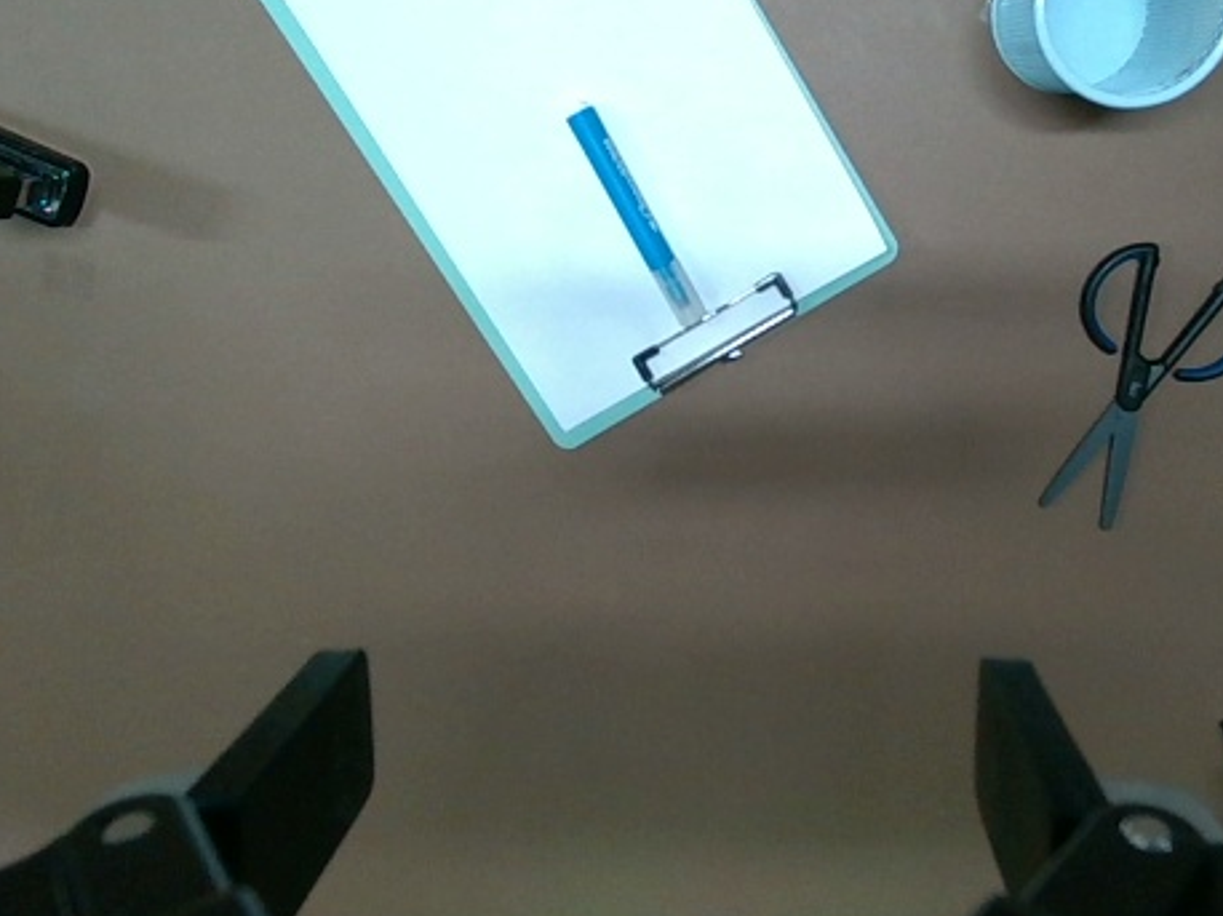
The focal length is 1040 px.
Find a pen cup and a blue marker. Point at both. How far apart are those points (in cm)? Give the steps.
Pen cup: pixel (1114, 12), depth ≈ 52.7 cm
Blue marker: pixel (588, 129), depth ≈ 53.9 cm
Difference across the image ≈ 27.7 cm
Depth difference = 53.9 - 52.7 = 1.2 cm
Straight-line distance = √(difference across the image² + depth difference²) = √(27.7² + 1.2²) = 27.7 cm
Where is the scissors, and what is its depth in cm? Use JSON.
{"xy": [1138, 372], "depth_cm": 57.0}
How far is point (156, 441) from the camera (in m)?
0.59
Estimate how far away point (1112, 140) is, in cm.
54.9
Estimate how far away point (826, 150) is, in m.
0.55
